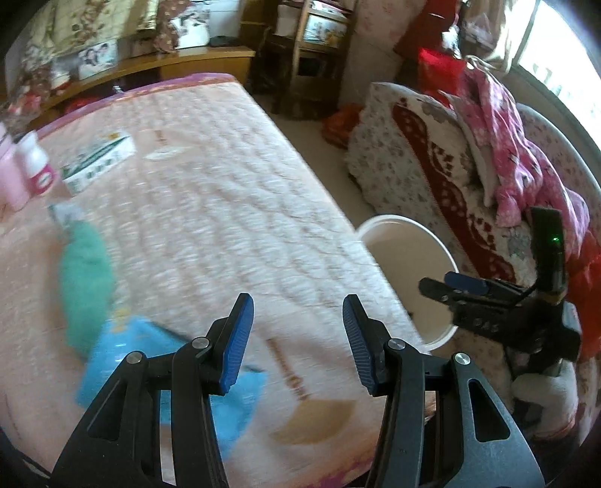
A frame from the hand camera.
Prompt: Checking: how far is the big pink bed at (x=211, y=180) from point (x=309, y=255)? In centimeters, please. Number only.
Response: 15.7

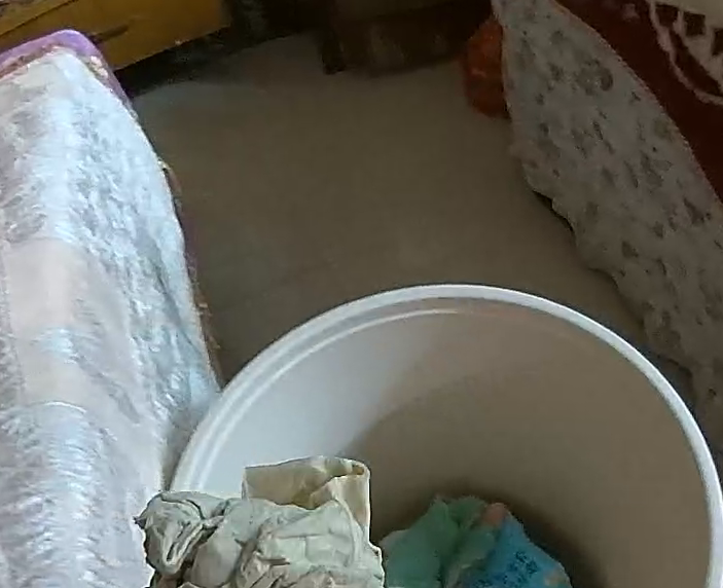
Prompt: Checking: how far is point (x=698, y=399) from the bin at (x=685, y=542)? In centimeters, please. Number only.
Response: 46.5

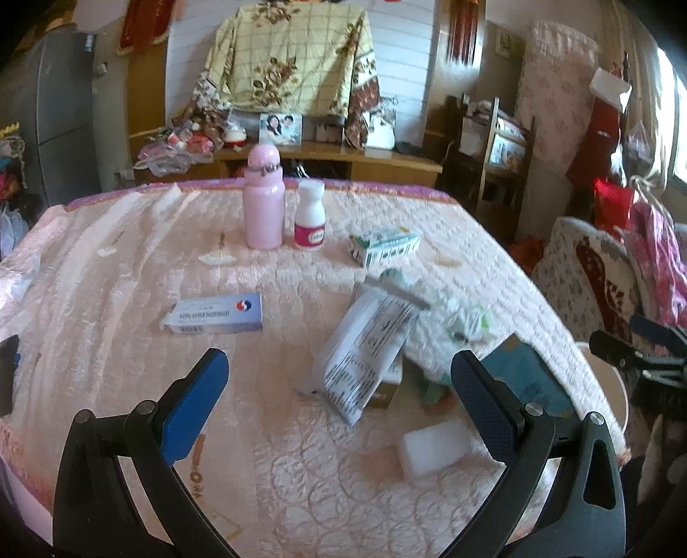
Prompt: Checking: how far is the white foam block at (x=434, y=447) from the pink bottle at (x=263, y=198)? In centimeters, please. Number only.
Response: 36.7

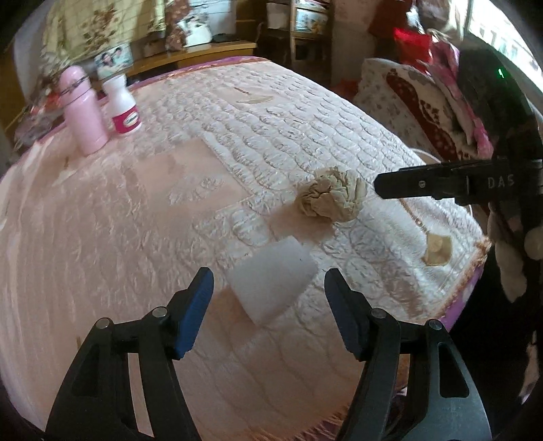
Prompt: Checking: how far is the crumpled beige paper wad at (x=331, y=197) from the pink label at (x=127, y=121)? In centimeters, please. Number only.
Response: 33.3

